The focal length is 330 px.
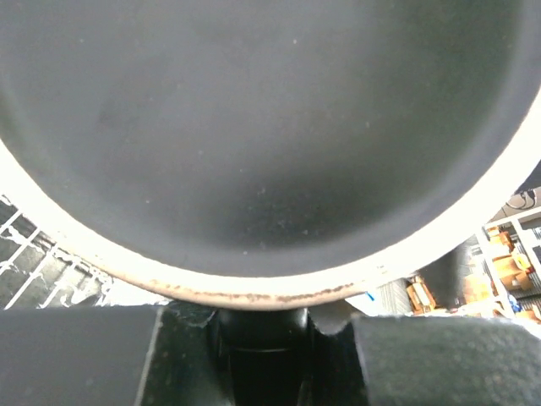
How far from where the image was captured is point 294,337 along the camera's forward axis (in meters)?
0.074

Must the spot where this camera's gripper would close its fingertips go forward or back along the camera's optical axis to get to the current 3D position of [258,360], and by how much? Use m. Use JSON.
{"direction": "back", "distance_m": 0.071}

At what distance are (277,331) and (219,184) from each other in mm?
36

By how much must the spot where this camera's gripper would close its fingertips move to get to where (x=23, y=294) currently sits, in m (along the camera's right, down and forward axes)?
(-0.303, 0.089, 0.250)

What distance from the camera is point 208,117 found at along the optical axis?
60 millimetres

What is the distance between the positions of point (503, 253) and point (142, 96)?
4408mm

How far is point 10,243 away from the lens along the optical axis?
411mm

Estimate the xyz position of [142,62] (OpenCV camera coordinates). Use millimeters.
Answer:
(-24, -26, 60)

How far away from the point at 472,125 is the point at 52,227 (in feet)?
0.275

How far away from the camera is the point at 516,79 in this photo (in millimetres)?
60

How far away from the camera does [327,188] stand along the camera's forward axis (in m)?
0.061

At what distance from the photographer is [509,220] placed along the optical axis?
12.215ft

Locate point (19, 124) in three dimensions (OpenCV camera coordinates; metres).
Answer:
(-0.049, -0.016, 0.064)

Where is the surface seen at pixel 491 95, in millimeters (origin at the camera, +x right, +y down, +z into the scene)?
(41, -21, 61)

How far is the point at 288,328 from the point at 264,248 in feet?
0.076

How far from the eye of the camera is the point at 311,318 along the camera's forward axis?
6.8cm

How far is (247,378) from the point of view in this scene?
80 millimetres

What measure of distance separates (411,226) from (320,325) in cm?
2.4

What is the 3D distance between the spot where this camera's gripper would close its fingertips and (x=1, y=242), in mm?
420

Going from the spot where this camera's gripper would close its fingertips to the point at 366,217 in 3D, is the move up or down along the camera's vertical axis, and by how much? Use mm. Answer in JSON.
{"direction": "up", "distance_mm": 17}

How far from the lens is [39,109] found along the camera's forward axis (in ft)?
0.206
